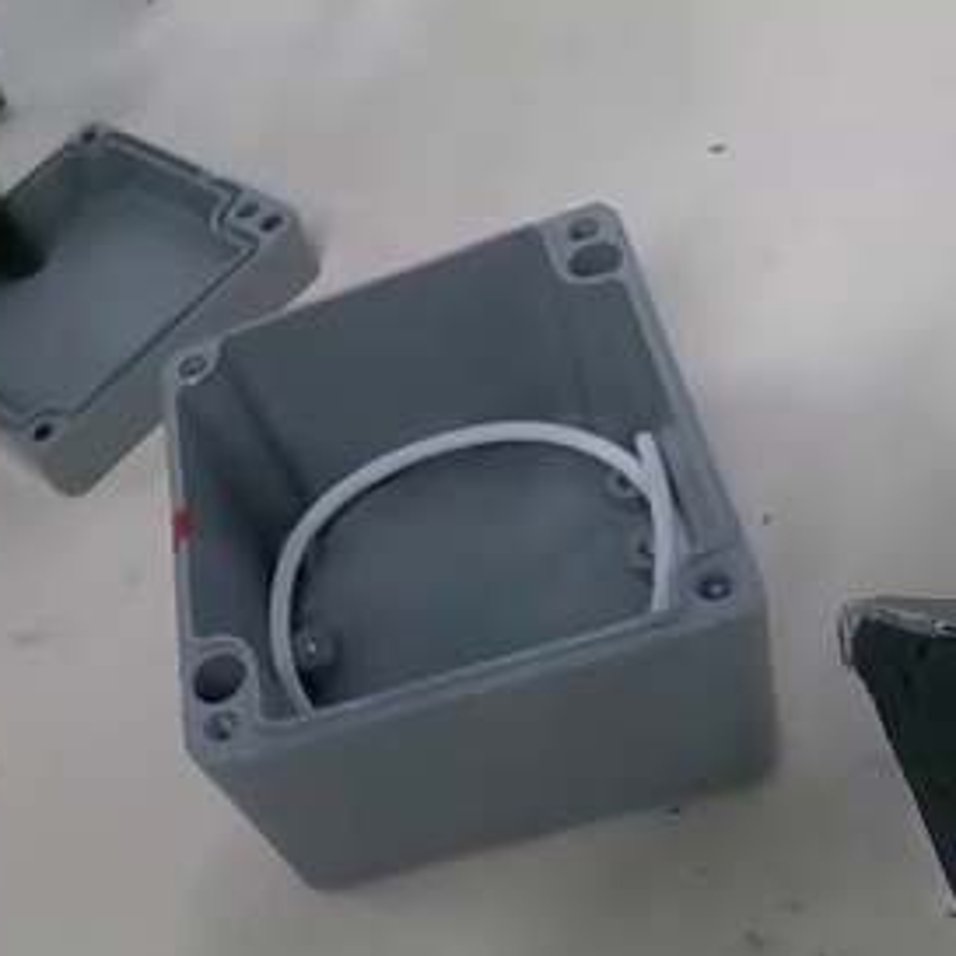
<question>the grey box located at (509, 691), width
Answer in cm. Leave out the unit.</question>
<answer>6.7</answer>
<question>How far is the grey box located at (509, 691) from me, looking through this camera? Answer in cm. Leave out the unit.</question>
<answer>15.8</answer>
